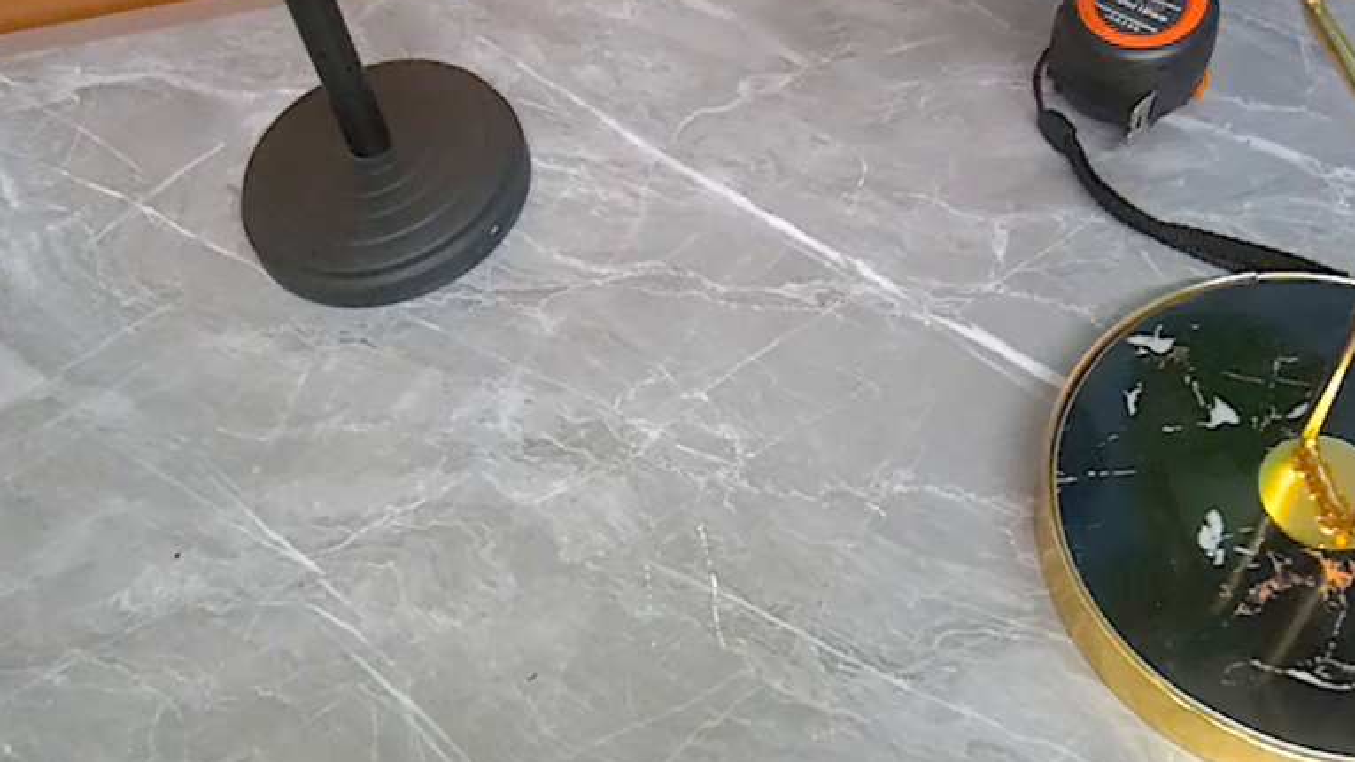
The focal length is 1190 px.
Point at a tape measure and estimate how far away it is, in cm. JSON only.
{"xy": [1134, 31], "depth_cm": 41.8}
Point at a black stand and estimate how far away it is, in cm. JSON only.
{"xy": [390, 163], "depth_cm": 44.4}
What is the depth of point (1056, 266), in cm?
41.6
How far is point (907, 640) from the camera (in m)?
0.35
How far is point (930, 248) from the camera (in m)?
0.42
